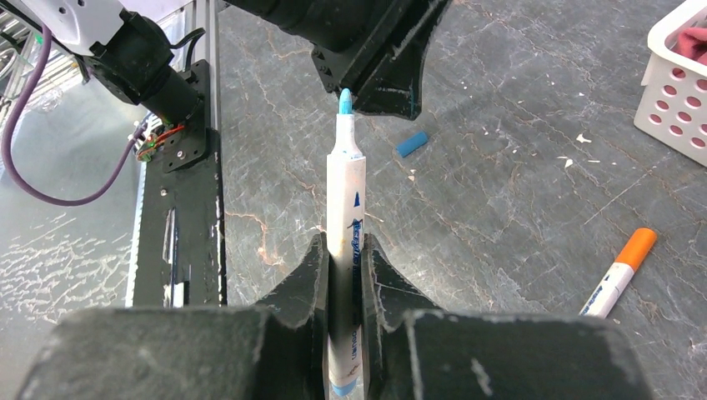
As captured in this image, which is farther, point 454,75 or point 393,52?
point 454,75

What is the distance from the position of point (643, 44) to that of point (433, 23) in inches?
8.54

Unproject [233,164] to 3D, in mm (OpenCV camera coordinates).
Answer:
(-144, -44, 436)

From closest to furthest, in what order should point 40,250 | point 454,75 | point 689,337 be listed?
point 689,337 → point 454,75 → point 40,250

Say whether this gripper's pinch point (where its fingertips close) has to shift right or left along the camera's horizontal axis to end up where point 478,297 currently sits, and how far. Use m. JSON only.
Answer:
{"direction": "right", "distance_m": 0.096}

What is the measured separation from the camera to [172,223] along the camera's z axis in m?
0.42

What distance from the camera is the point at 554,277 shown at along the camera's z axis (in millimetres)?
257

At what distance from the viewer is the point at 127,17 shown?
382 mm

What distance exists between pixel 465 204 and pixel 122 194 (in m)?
0.45

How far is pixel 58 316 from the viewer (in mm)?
427

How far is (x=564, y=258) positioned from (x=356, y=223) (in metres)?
0.21

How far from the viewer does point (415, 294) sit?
8.5 cm

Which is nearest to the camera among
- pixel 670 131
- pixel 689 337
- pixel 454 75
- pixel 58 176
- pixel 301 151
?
pixel 689 337

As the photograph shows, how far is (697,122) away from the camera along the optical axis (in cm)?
23.0

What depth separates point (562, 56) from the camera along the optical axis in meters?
0.33

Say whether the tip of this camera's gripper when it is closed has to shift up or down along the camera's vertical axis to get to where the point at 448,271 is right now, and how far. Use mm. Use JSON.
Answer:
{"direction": "down", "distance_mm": 39}

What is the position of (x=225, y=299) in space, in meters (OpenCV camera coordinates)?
(-0.124, 0.097, 0.354)

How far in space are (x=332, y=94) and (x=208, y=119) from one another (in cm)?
18.1

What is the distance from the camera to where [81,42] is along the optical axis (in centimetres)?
35.7

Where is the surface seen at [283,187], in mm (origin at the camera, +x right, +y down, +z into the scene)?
(-73, -14, 389)

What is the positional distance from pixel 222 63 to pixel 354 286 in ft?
1.80

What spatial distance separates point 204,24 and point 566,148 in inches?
23.66

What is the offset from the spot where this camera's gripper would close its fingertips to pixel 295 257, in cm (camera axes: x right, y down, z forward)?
(-5.2, 3.7, 19.5)

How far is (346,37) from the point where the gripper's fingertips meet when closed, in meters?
0.14

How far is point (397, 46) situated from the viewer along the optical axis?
235mm

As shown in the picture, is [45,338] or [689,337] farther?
[45,338]

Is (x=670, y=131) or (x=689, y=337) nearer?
(x=689, y=337)
